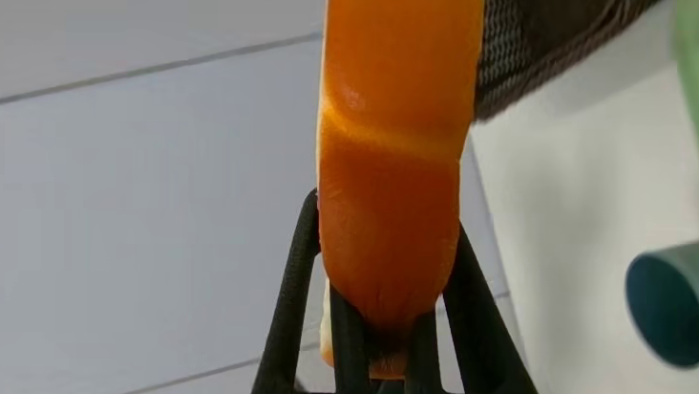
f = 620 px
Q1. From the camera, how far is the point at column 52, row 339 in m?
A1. About 0.742 m.

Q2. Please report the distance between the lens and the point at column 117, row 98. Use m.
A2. About 0.782 m.

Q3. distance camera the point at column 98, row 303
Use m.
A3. About 0.756 m.

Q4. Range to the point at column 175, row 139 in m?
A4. About 0.792 m.

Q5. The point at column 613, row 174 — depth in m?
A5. About 0.580 m.

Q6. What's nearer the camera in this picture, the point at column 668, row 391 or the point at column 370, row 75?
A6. The point at column 370, row 75.

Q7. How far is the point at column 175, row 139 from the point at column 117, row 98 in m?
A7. About 0.089 m.

